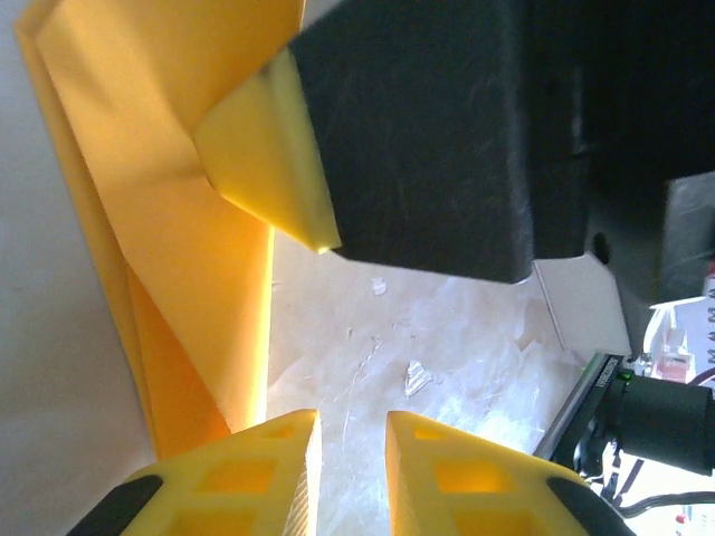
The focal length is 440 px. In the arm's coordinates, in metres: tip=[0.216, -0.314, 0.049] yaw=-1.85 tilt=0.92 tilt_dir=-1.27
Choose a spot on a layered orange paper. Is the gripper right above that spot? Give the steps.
Layered orange paper: pixel (127, 73)
Spot straight below the gripper: (258, 399)
Error right in the image ≈ -0.034 m
Error up in the image ≈ 0.076 m
Image right, in the arm's axes = (cos(yaw), sin(yaw)) = (cos(-1.85), sin(-1.85)) = (-0.276, -0.961)
Image up, in the arm's axes = (-sin(yaw), cos(yaw)) = (0.961, -0.276)
Move = error right * image right + error up * image up = -0.034 * (-0.276, -0.961) + 0.076 * (0.961, -0.276) = (0.082, 0.012) m
Goal = tip + move = (0.216, -0.314) + (0.082, 0.012) = (0.298, -0.302) m
Distance to move = sqrt(0.082^2 + 0.012^2) = 0.083 m
Lined up (within 0.02 m)? 0.083 >= 0.02, so no
